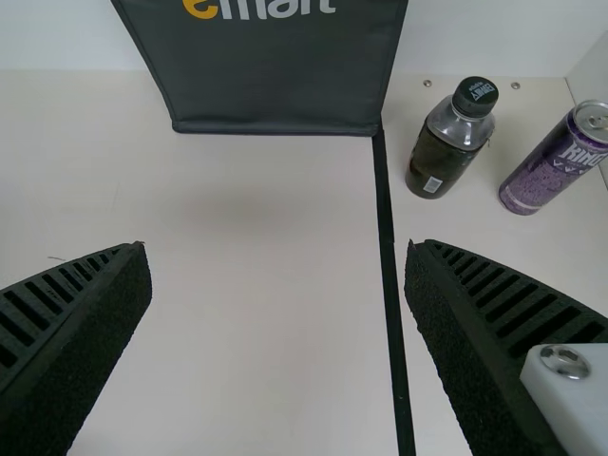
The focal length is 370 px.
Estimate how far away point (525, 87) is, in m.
0.594
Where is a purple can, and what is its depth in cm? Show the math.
Location: (556, 161)
Edges: (543, 142), (579, 178)
Apparent size = sqrt((579 - 543)**2 + (178 - 142)**2) = 51 px
Actual size ~ 5.5 cm
Depth = focal length * actual size / apparent size = 370 * 5.5 / 51 = 39.9 cm
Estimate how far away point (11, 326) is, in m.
0.074
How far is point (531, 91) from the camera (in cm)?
59.1
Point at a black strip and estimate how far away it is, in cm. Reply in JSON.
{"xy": [389, 229], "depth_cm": 48.1}
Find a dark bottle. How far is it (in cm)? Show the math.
Location: (449, 142)
Edges: (425, 117), (475, 155)
Apparent size = sqrt((475 - 425)**2 + (155 - 117)**2) = 63 px
Actual size ~ 6.8 cm
Depth = focal length * actual size / apparent size = 370 * 6.8 / 63 = 39.9 cm
